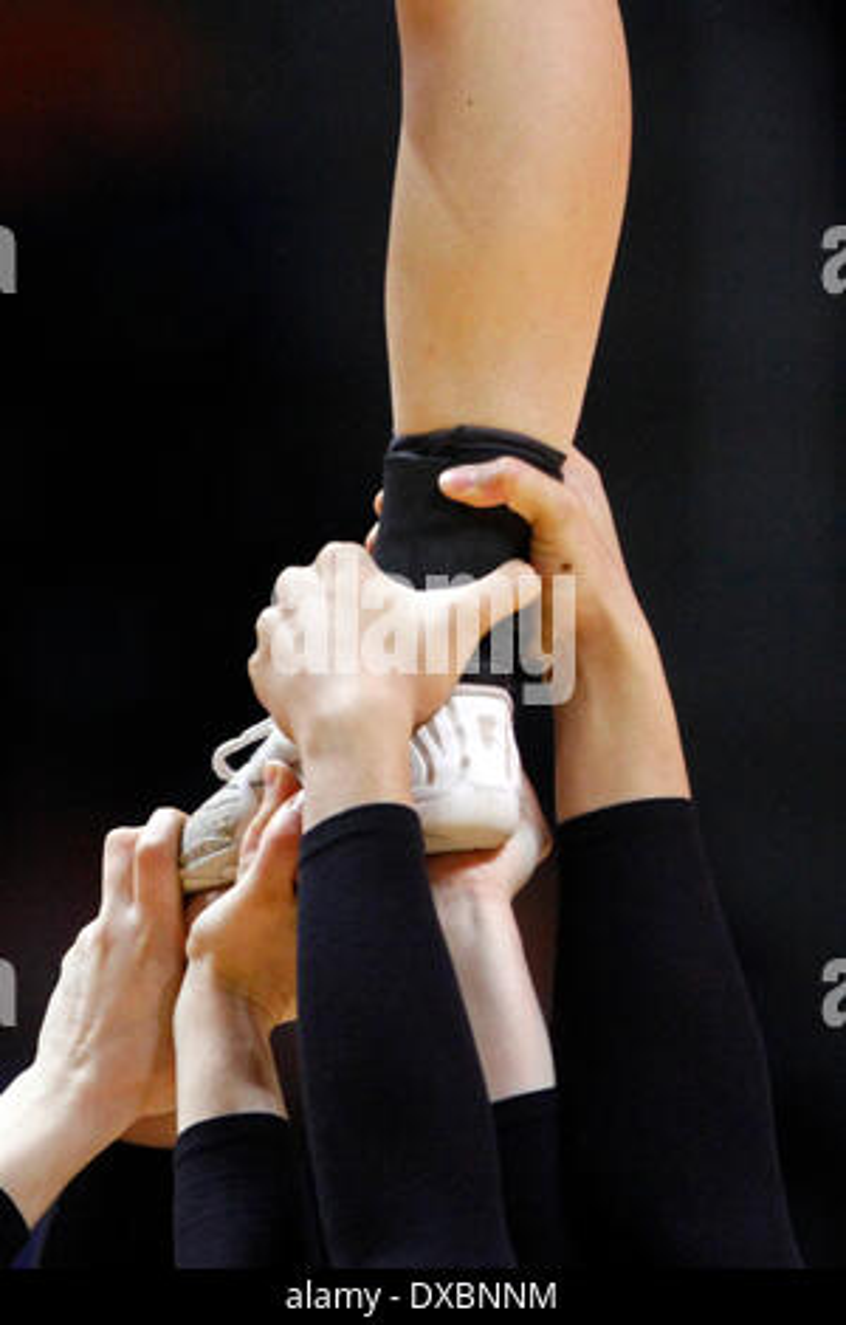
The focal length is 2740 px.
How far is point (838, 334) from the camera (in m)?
1.663
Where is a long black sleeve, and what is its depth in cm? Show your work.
Pixel: (390, 1058)
Endpoints: (351, 810), (424, 1267)
Apparent size = √((424 - 351)² + (1267 - 810)²) = 463 px
Real size ≈ 21.0 cm
Depth = focal length · real size / apparent size = 2740 · 21.0 / 463 = 124.3 cm
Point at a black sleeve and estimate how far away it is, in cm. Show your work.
Pixel: (661, 1055)
Endpoints: (621, 807), (695, 1264)
Apparent size = √((695 - 621)² + (1264 - 807)²) = 463 px
Real size ≈ 23.2 cm
Depth = focal length · real size / apparent size = 2740 · 23.2 / 463 = 137.3 cm
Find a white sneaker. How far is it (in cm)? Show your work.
Pixel: (438, 785)
Endpoints: (187, 824), (517, 756)
Apparent size = √((517 - 187)² + (824 - 756)²) = 337 px
Real size ≈ 17.2 cm
Depth = focal length · real size / apparent size = 2740 · 17.2 / 337 = 139.8 cm
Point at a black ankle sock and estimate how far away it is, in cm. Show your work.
Pixel: (452, 522)
Endpoints: (446, 429), (472, 680)
Apparent size = √((472 - 446)² + (680 - 429)²) = 252 px
Real size ≈ 13.2 cm
Depth = focal length · real size / apparent size = 2740 · 13.2 / 252 = 143.5 cm
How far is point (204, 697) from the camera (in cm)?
178.0
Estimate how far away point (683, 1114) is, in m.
1.360
